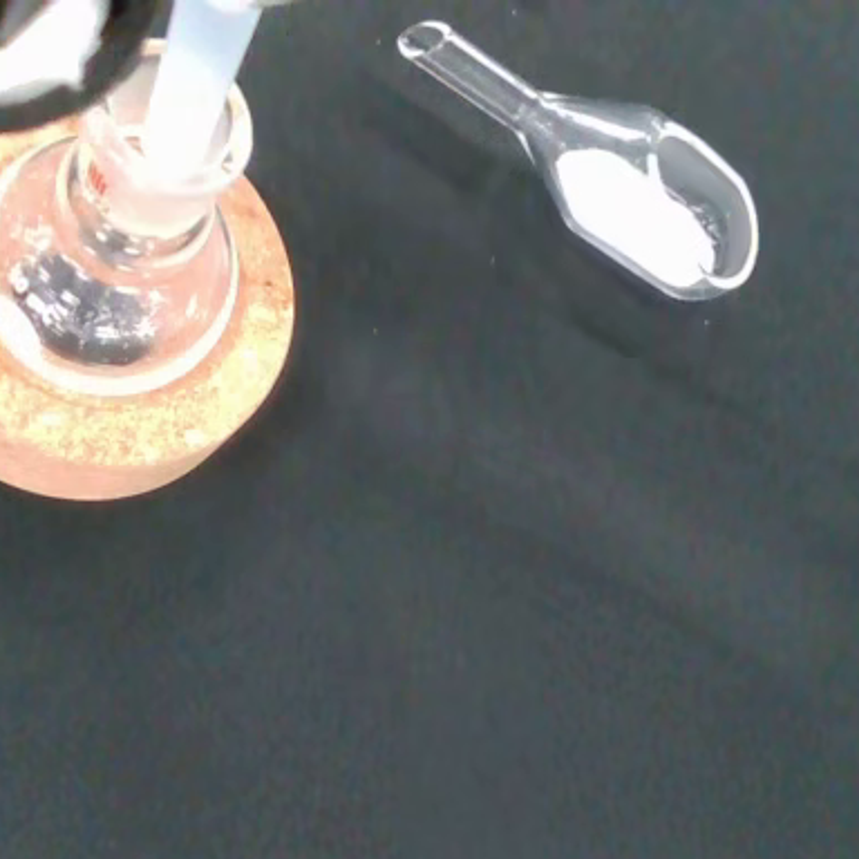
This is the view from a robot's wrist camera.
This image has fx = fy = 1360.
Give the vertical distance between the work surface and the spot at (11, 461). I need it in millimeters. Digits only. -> 16
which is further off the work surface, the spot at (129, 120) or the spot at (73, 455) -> spot at (129, 120)
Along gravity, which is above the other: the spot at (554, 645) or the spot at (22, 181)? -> spot at (22, 181)
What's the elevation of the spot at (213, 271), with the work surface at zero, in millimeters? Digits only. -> 47
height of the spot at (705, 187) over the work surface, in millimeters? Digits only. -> 17
